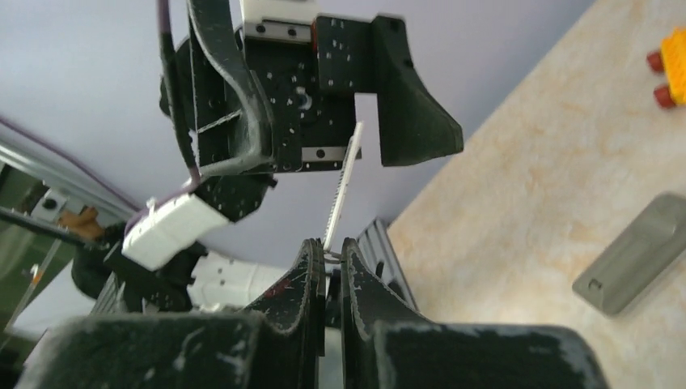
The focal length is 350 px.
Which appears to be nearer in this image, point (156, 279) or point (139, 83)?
point (156, 279)

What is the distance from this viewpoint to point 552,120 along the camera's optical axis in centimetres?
53.6

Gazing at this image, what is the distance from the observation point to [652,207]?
0.34 m

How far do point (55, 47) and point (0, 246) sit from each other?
3417 mm

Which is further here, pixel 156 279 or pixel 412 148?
pixel 156 279

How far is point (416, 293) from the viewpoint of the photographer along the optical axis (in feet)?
1.90

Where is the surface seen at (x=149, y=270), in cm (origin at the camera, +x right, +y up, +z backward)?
(-25.3, -9.5, -45.3)

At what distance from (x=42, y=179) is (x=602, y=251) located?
0.92 m

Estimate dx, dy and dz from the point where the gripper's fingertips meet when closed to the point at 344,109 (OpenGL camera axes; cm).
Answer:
(0.5, 8.0, -9.3)

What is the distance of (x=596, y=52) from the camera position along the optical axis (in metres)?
0.53

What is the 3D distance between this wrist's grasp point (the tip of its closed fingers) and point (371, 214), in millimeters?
674

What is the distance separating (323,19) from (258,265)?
0.35m

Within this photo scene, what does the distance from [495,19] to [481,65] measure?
0.08 metres

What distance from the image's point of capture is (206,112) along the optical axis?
192 millimetres

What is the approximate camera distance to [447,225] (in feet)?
1.98

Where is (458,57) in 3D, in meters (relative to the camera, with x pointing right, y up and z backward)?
(0.223, 0.269, -0.676)

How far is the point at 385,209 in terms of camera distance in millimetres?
818

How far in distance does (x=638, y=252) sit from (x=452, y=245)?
266 millimetres

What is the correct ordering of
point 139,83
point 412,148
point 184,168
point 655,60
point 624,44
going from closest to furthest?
1. point 412,148
2. point 655,60
3. point 624,44
4. point 139,83
5. point 184,168

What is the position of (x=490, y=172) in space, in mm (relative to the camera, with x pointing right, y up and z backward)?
(247, 41, -586)

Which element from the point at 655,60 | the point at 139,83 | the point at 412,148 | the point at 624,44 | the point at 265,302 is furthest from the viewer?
the point at 139,83

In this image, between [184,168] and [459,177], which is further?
[184,168]

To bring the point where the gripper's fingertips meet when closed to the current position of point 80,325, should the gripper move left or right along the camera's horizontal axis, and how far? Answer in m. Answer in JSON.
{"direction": "left", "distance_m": 0.022}

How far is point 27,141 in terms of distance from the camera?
654mm

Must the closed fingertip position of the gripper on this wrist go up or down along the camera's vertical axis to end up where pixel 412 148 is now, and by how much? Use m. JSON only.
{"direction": "up", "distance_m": 0.048}

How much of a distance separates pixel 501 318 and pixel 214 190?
1.208ft

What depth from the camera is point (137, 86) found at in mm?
631
